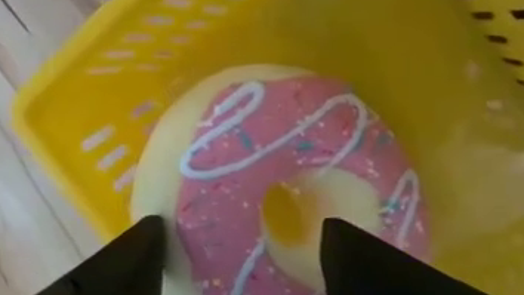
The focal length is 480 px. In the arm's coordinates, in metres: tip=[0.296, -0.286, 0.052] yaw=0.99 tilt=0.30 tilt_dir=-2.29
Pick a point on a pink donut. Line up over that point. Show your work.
Pink donut: pixel (295, 220)
Going straight down, the gripper lands at: (245, 237)
Offset right in the image ≈ 0.011 m
Offset up in the image ≈ 0.006 m
Image right, in the arm's axes = (cos(yaw), sin(yaw)) = (cos(0.99), sin(0.99)) = (0.549, 0.836)
Image up, in the arm's axes = (-sin(yaw), cos(yaw)) = (-0.836, 0.549)
Move = offset right × image right + offset up × image up = 0.011 × (0.549, 0.836) + 0.006 × (-0.836, 0.549) = (0.001, 0.012) m
New position = tip + move = (0.296, -0.286) + (0.001, 0.012) = (0.297, -0.274) m
Length of the move = √(0.001² + 0.012²) = 0.012 m
Lined up already (within 0.02 m)? 0.012 < 0.02, so yes
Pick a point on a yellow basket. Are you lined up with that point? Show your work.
Yellow basket: pixel (495, 49)
Going straight down, the gripper lands at: (245, 237)
Offset right in the image ≈ 0.056 m
Offset up in the image ≈ 0.039 m
Image right, in the arm's axes = (cos(yaw), sin(yaw)) = (cos(0.99), sin(0.99)) = (0.549, 0.836)
Image up, in the arm's axes = (-sin(yaw), cos(yaw)) = (-0.836, 0.549)
Move = offset right × image right + offset up × image up = 0.056 × (0.549, 0.836) + 0.039 × (-0.836, 0.549) = (-0.002, 0.068) m
New position = tip + move = (0.296, -0.286) + (-0.002, 0.068) = (0.294, -0.218) m
Length of the move = √((-0.002)² + 0.068²) = 0.068 m
Lined up (within 0.02 m)? 0.068 ≥ 0.02, so no
